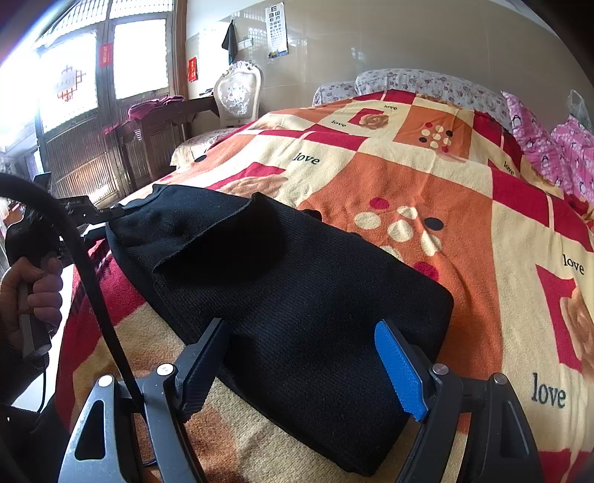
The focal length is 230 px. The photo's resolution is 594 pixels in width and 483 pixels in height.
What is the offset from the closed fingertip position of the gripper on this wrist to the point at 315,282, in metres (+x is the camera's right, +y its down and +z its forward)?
(0.008, -0.025, 0.003)

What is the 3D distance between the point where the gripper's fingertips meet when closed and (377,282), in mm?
52

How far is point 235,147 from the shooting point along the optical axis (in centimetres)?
47.4

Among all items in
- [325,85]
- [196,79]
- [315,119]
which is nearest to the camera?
[315,119]

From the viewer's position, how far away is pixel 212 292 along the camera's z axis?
0.131 meters

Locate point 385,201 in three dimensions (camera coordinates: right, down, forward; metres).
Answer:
(0.116, -0.083, 0.281)

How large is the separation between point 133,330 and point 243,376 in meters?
0.107

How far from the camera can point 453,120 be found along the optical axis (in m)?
0.568

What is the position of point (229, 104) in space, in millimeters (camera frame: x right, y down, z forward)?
(-520, -1198, 1373)

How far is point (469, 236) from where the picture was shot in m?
0.219

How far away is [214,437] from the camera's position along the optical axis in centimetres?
8.8

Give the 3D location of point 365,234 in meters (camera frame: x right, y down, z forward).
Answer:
(0.068, -0.029, 0.224)

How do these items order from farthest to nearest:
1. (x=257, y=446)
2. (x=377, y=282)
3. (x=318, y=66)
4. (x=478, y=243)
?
(x=318, y=66), (x=478, y=243), (x=377, y=282), (x=257, y=446)

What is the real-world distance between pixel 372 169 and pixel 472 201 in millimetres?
168

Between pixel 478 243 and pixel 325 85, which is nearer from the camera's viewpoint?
pixel 478 243

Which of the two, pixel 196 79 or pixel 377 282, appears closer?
pixel 377 282

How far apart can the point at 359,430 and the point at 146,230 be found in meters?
0.251

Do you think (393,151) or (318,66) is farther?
(318,66)

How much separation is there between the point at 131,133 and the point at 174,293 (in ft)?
6.722

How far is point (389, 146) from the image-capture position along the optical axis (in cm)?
35.1

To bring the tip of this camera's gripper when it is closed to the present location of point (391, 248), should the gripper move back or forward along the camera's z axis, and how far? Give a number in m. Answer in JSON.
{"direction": "forward", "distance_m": 0.076}

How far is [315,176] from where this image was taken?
34.1 cm

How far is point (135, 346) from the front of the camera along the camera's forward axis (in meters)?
0.127

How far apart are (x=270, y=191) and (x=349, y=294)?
0.231m

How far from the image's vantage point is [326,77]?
111.2 cm

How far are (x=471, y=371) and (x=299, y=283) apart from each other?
0.427 feet

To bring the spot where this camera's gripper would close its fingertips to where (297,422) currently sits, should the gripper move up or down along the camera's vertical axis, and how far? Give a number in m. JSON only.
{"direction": "down", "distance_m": 0.035}
